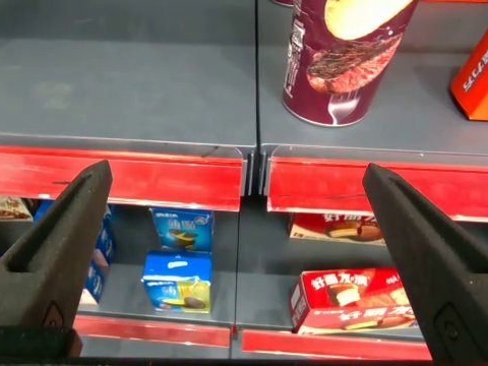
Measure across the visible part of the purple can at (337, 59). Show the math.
Physical span ~ 6.2 cm
Opposite edges: (287, 54), (386, 65)
Span in pixels = sqrt((386 - 287)**2 + (65 - 54)**2) = 100 px
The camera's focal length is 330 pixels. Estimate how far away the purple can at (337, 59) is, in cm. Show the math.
Distance = focal length * physical span / span in pixels = 330 * 6.2 / 100 = 20.5 cm
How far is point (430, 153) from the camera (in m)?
0.219
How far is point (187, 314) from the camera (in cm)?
54.7
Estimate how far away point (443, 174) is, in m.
0.214
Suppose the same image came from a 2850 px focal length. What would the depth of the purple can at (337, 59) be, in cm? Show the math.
Distance = focal length * physical span / span in pixels = 2850 * 6.2 / 100 = 176.7 cm
